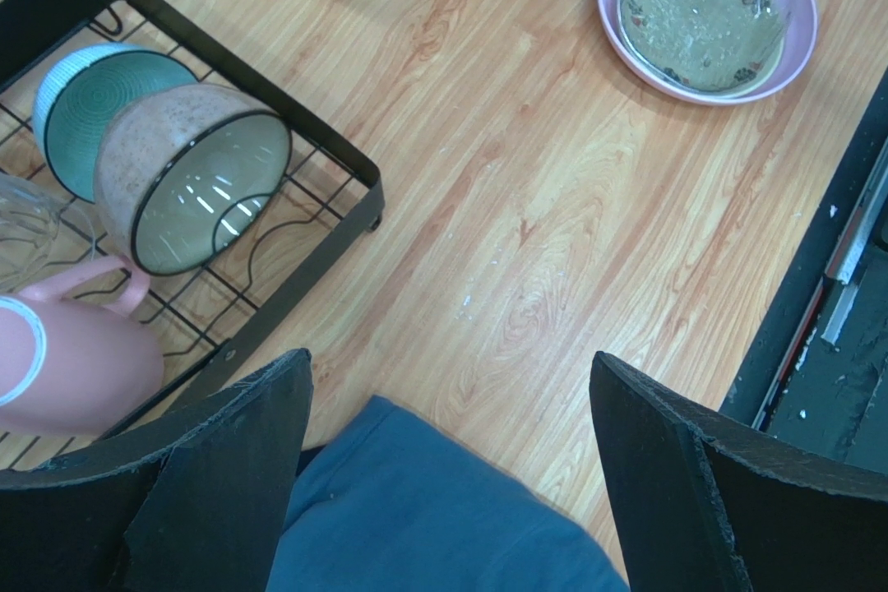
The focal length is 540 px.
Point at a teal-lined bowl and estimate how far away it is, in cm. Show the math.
Position in the image: (105, 111)
Edges: (47, 163), (147, 48)
Span in pixels = sqrt((147 - 47)^2 + (163 - 48)^2) = 152 px
Actual span: about 9.2 cm
Depth = focal length * actual span / span in pixels = 540 * 9.2 / 152 = 32.7 cm
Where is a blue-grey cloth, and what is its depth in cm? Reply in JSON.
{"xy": [438, 518], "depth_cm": 34.1}
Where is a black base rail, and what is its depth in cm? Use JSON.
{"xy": [859, 234], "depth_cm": 45.4}
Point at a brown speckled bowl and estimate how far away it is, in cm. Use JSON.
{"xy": [204, 185], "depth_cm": 35.0}
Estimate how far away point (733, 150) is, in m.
0.465
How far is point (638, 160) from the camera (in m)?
0.455
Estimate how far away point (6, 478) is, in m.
0.062
